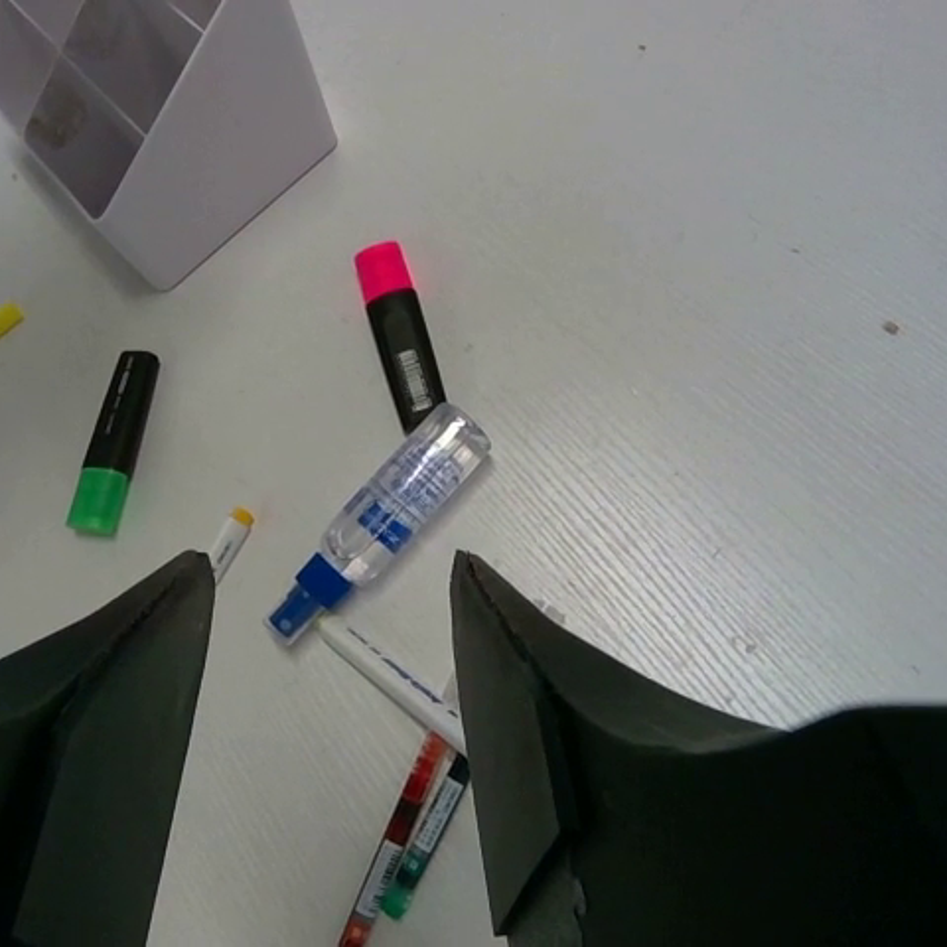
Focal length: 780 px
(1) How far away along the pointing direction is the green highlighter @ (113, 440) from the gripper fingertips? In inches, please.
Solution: It's 7.7in.
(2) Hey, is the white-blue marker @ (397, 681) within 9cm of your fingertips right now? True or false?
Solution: false
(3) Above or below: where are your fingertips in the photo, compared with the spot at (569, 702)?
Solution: The fingertips appear above the spot at (569, 702) in the photo.
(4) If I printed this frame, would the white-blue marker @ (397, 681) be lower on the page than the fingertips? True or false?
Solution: True.
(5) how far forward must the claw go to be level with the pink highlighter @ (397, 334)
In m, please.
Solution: 0.221m forward.
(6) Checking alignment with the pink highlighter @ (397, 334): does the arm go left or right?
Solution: For the pink highlighter @ (397, 334), it's right.
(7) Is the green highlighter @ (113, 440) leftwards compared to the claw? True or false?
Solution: true
